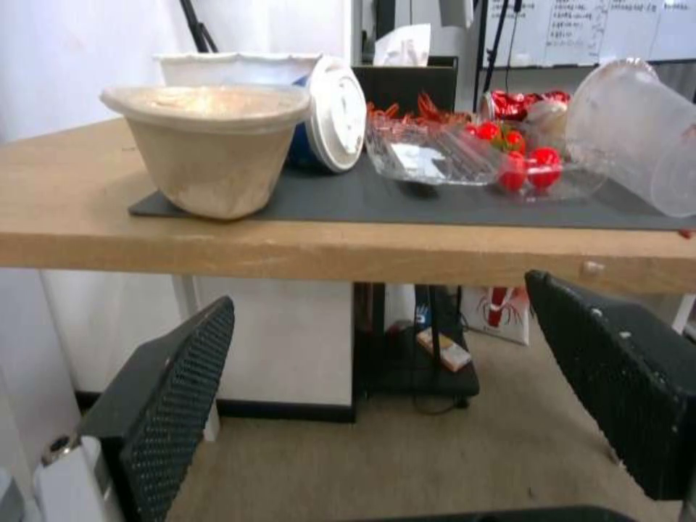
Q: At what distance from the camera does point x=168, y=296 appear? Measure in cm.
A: around 99.5 centimetres
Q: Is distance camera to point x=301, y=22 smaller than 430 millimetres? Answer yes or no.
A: no
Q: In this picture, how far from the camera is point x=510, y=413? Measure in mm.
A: around 1139 millimetres
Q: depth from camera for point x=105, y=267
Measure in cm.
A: around 24.2 centimetres
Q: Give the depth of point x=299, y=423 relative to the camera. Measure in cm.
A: around 109.7 centimetres
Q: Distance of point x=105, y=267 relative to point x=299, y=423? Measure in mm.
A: around 930 millimetres
